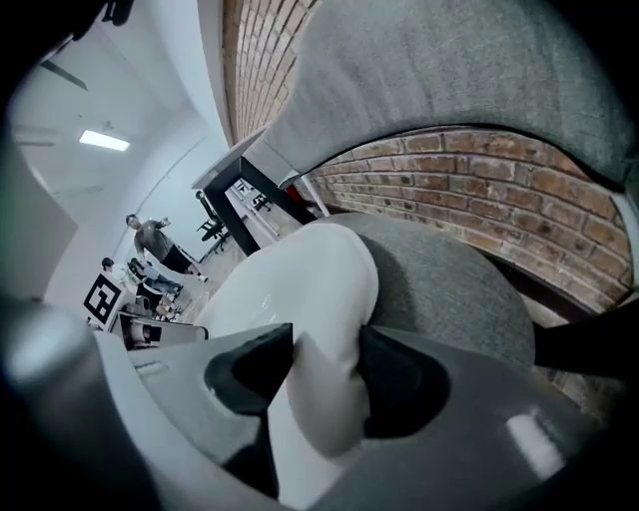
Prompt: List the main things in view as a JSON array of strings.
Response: ["gripper with black fingertips", "smooth white object", "grey upholstered chair", "brick wall", "table", "black office chair", "people", "black-and-white square marker", "ceiling light"]

Prompt: distance from camera to the spot at pixel (257, 233)?
Response: 2249 mm.

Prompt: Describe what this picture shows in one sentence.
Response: A gripper with black fingertips is at a smooth white object resting against a grey upholstered chair beside a brick wall, with people and a table in the white room behind.

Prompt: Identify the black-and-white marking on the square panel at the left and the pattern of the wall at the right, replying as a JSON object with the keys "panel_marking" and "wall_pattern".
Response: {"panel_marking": "blocky black-and-white square marker", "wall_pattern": "rows of bricks"}

Prompt: Give me the depth of the spot at pixel (210, 130).
Response: 2355 mm.

Prompt: How far is the spot at pixel (257, 233) from the spot at pixel (355, 171)?
Response: 2001 mm.

